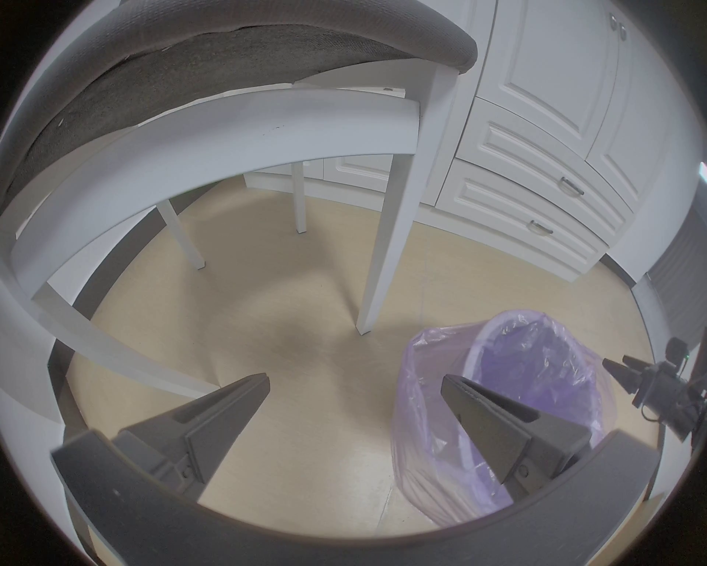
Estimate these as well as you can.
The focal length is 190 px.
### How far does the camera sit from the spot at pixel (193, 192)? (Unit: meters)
0.655

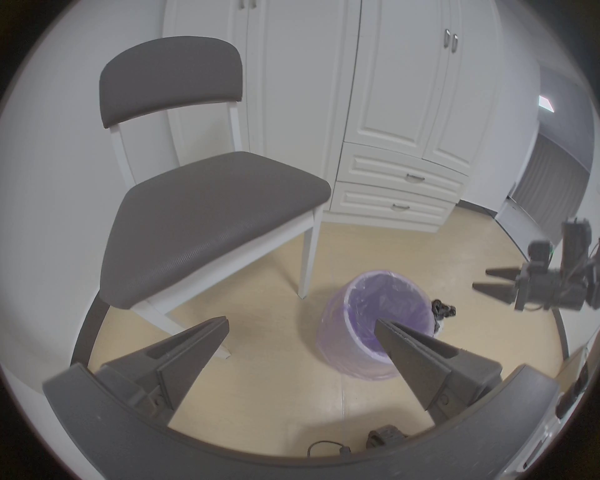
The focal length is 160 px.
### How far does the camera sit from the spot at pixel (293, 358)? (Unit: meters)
0.430

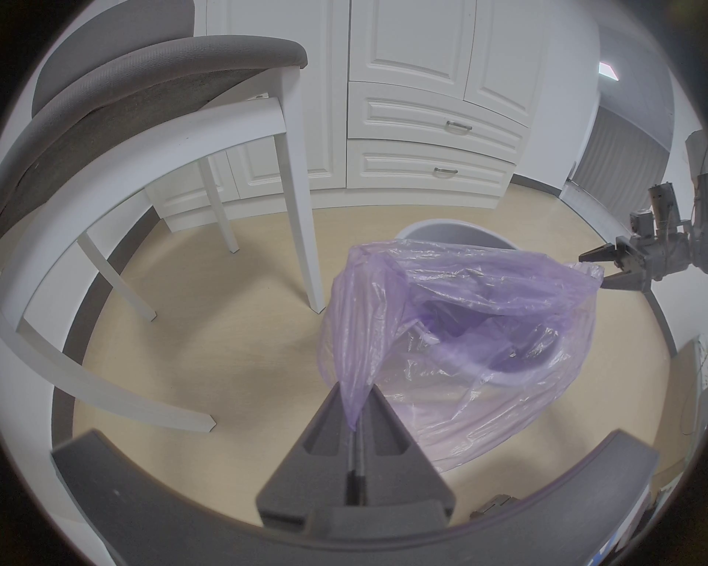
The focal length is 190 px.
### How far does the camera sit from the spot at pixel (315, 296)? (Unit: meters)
0.374

